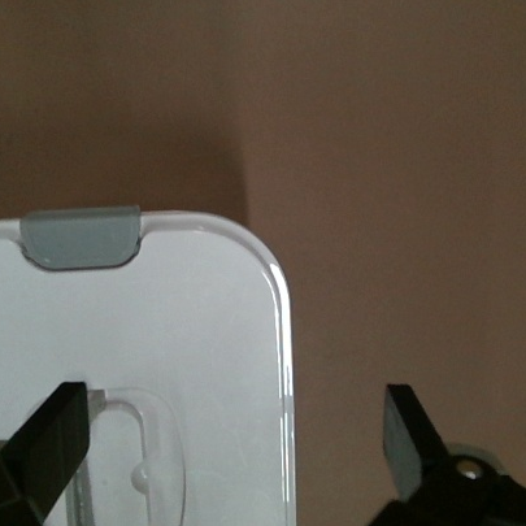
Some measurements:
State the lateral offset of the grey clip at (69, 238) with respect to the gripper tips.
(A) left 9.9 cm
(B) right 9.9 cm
A
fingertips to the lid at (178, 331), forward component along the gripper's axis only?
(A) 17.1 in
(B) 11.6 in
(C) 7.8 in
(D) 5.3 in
D
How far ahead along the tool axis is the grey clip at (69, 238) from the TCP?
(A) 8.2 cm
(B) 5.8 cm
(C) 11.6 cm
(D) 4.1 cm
C
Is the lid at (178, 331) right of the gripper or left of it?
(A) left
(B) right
A
